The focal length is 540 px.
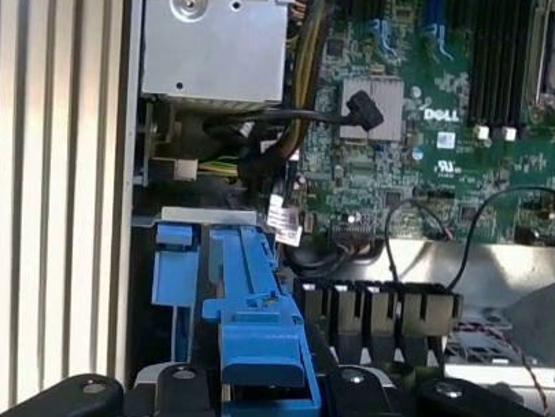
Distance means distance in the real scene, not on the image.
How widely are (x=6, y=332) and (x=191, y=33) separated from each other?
0.302 metres

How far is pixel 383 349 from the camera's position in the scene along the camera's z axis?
13.45 inches

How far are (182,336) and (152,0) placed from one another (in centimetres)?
17.3

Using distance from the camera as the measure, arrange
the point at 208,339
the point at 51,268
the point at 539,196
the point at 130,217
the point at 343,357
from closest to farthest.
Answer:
the point at 208,339
the point at 130,217
the point at 343,357
the point at 51,268
the point at 539,196

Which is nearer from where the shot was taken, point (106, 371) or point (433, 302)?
point (433, 302)

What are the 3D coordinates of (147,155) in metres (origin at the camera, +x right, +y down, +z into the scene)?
(-0.064, -0.026, 0.258)

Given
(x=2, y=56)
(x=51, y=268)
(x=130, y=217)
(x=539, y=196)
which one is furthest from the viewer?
(x=539, y=196)

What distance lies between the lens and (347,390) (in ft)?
0.351

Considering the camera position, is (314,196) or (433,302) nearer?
(433,302)

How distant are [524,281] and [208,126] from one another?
0.285 metres

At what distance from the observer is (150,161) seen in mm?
263

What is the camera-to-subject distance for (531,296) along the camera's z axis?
38.4cm

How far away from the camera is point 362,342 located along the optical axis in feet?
1.124

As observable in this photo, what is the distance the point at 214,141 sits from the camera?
1.236 ft

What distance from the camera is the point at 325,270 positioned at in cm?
40.1

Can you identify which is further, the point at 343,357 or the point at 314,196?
the point at 314,196

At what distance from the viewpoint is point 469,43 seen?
407 mm

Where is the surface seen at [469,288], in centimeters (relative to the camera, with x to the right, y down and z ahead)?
(14.9, 6.2, 44.4)

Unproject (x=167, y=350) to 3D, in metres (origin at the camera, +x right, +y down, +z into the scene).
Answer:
(-0.061, 0.078, 0.294)

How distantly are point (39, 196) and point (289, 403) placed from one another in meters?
0.341

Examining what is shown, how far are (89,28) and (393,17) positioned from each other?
224mm

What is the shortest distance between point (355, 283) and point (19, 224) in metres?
0.253

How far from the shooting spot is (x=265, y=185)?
34.8cm
